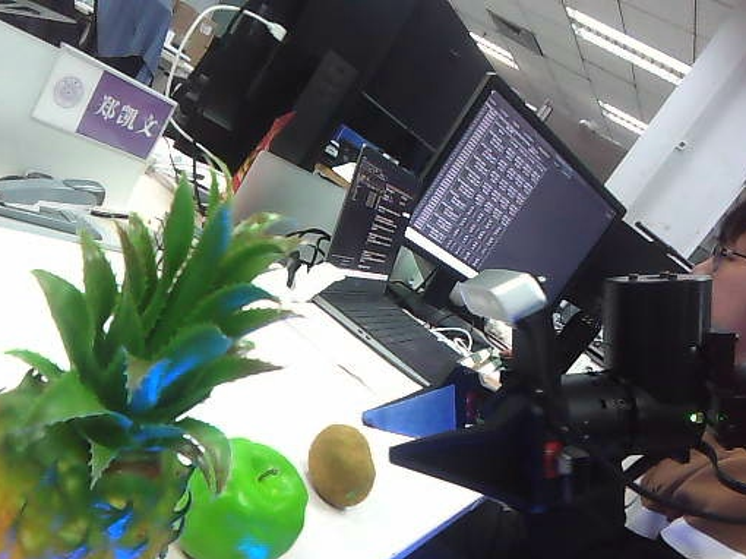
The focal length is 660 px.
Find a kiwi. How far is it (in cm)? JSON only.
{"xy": [343, 466], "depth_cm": 53.7}
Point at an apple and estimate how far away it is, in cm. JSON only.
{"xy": [246, 507], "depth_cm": 38.1}
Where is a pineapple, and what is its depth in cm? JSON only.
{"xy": [18, 540], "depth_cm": 21.3}
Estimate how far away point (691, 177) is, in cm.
363.9
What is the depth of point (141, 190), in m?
1.068
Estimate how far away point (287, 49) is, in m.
1.102
